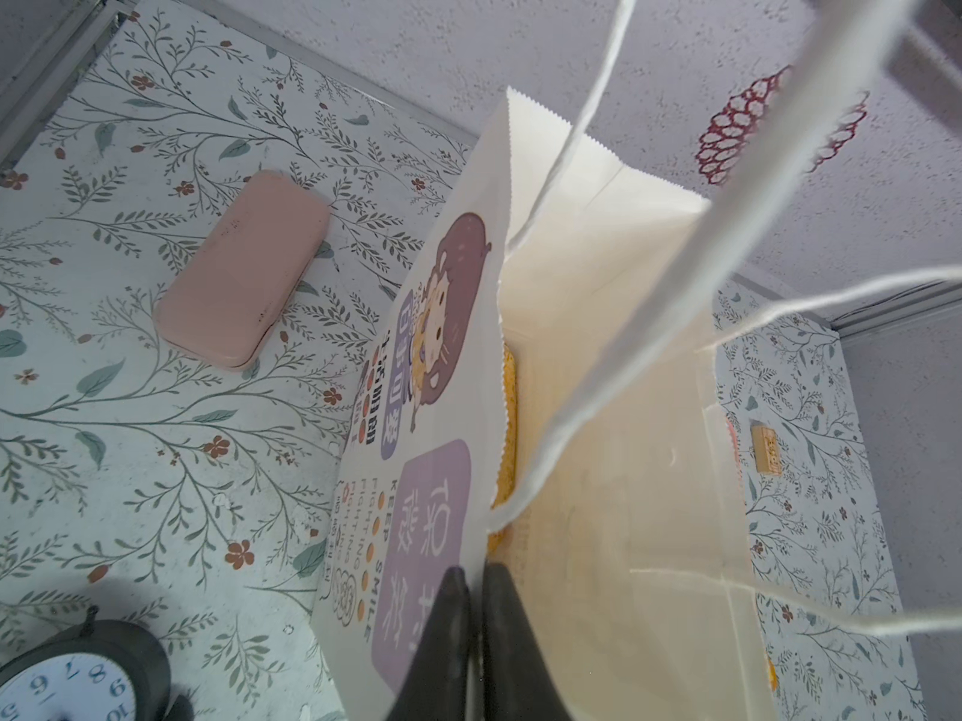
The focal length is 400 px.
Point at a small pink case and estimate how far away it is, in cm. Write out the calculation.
Location: (219, 309)
Endpoints: (190, 354), (298, 186)
Span in pixels = √((298 - 190)² + (354 - 186)²) = 200 px
True span ≈ 16.2 cm
Distance = focal length × true span / span in pixels = 400 × 16.2 / 200 = 32.4 cm
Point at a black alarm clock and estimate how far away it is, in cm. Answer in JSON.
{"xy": [95, 674], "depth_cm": 22.6}
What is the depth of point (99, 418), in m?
0.283
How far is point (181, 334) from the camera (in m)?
0.298
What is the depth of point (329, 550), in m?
0.293
